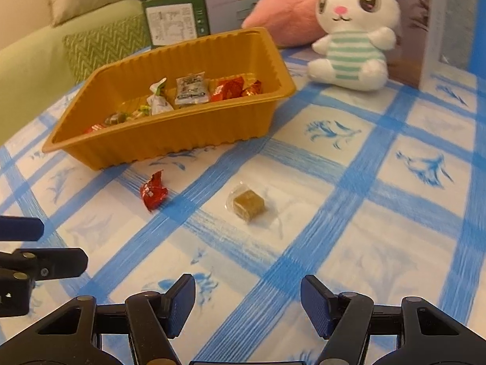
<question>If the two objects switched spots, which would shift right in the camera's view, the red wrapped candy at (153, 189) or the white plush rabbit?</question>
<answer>the red wrapped candy</answer>
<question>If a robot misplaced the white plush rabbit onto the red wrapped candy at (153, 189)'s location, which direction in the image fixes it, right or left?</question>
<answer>right</answer>
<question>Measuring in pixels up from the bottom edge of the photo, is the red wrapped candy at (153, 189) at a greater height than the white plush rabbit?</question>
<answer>no</answer>
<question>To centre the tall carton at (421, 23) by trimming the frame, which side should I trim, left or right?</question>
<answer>left</answer>
